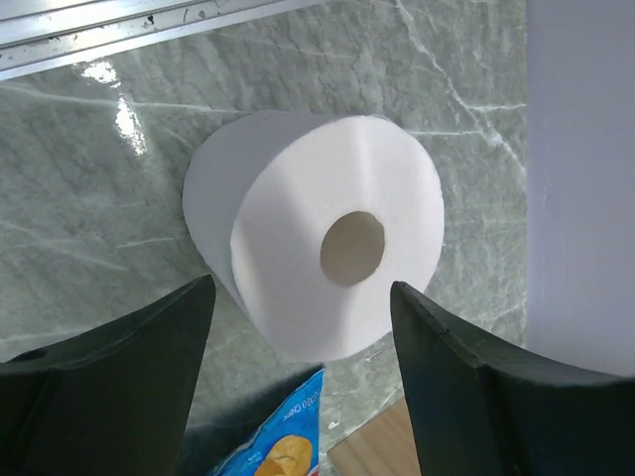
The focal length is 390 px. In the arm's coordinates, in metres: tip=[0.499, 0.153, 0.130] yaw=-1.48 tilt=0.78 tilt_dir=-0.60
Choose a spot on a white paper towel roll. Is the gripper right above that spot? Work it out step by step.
White paper towel roll: pixel (327, 239)
Where the gripper would land: (288, 277)
Gap right in the image ~ 0.023 m
Gap up in the image ~ 0.011 m
Image right, in the arm's axes = (cos(yaw), sin(yaw)) = (cos(-1.48), sin(-1.48)) = (0.091, -0.996)
Image up, in the arm's axes = (-sin(yaw), cos(yaw)) = (0.996, 0.091)
Move = gap right * image right + gap up * image up = 0.023 * (0.091, -0.996) + 0.011 * (0.996, 0.091) = (0.013, -0.022) m
Target = tip + move = (0.499, 0.153) + (0.013, -0.022) = (0.512, 0.131) m
Distance to move = sqrt(0.013**2 + (-0.022)**2) = 0.026 m
Lined up (within 0.02 m)? 0.026 >= 0.02, so no
